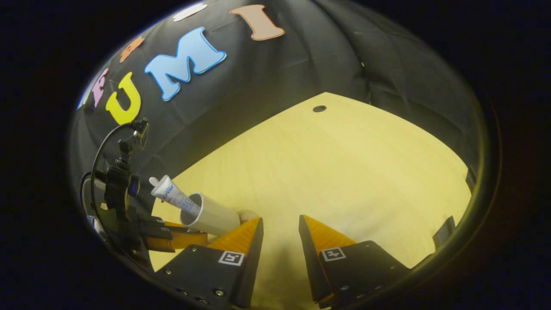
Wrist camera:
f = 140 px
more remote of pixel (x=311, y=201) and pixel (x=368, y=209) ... pixel (x=311, y=201)
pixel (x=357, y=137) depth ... 29.0 cm
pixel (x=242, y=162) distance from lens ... 42.3 cm
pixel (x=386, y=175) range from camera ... 19.2 cm
